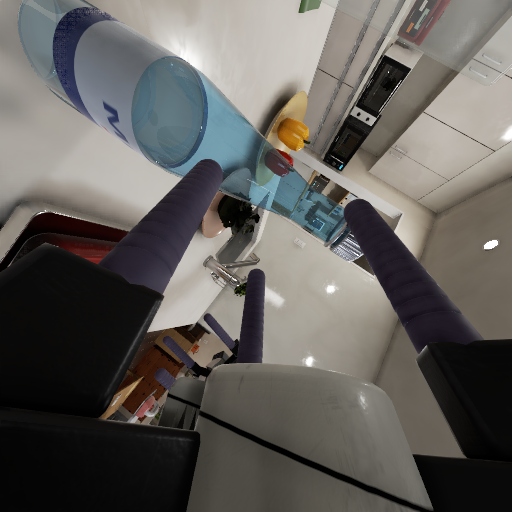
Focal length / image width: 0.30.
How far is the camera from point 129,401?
3581 mm

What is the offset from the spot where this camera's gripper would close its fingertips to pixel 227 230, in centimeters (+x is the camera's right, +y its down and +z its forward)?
(-13.8, -8.6, 64.5)

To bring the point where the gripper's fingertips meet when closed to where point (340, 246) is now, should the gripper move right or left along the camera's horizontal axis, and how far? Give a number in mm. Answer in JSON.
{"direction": "right", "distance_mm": 44}

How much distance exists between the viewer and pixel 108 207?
262 millimetres

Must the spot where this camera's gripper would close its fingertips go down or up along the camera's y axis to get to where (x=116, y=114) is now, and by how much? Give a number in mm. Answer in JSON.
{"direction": "up", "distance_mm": 71}

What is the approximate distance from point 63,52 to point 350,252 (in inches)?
9.10

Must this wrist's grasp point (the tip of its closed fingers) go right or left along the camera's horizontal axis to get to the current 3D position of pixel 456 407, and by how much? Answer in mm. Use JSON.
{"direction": "right", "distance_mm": 37}

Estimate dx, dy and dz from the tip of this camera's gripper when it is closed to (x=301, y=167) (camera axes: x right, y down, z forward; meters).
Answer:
(0.648, -1.263, 2.475)

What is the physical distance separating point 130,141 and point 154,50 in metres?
0.06

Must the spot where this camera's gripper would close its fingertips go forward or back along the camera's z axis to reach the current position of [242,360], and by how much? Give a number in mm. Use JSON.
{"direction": "back", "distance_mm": 26}

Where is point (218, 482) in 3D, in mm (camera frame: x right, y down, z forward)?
(-6, 35, 28)

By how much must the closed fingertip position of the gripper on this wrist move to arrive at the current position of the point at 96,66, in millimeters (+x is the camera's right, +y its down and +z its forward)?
(-115, -95, -24)

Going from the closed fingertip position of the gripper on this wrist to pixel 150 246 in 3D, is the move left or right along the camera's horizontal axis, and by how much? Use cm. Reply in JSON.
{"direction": "left", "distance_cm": 4.2}

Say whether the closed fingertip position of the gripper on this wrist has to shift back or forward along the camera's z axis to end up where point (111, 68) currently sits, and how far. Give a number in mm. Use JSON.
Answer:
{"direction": "back", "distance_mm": 26}

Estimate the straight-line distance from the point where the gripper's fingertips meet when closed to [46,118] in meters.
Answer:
0.23

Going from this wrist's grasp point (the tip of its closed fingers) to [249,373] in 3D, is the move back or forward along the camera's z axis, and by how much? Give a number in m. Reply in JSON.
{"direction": "back", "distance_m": 0.101}

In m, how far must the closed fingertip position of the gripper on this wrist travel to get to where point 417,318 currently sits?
0.10

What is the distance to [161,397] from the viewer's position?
13.022 feet

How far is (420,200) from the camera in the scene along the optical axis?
7.317 ft
